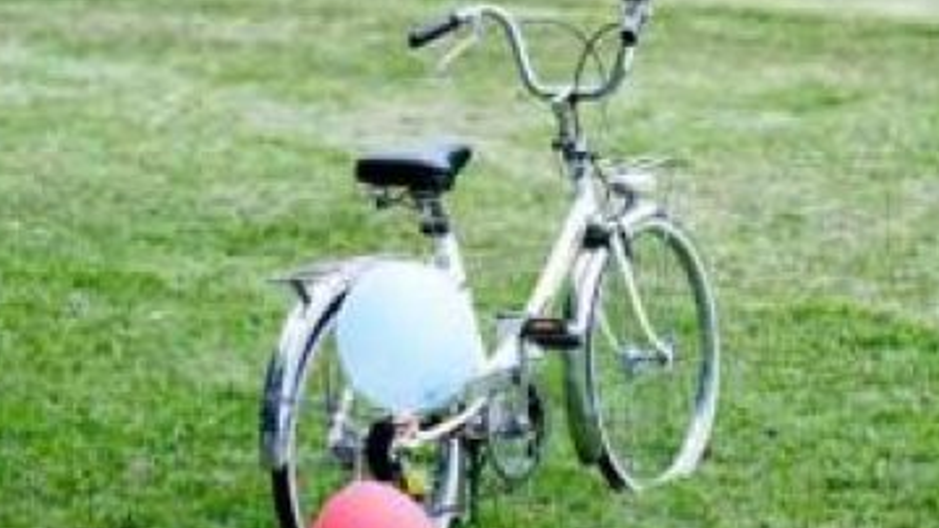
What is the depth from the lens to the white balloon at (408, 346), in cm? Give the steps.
Edges: (408, 261), (408, 415)
Actual size across the line of sight: about 29.2 cm
Size in the image = 415 - 261 = 154 px
Focal length: about 2620 px
Distance from the camera = focal length * actual size / size in the image = 2620 * 29.2 / 154 = 496.8 cm
